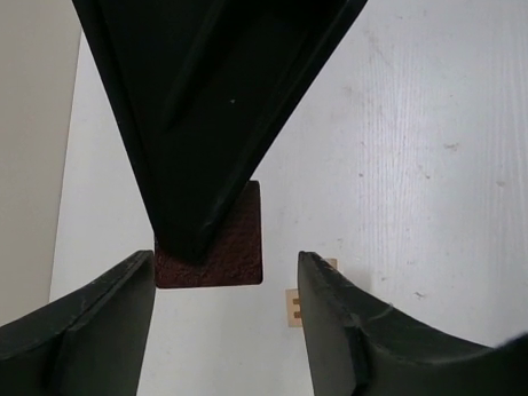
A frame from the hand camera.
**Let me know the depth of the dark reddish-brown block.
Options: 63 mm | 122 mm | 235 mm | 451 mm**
122 mm

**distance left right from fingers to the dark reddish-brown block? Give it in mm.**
Right: 4 mm

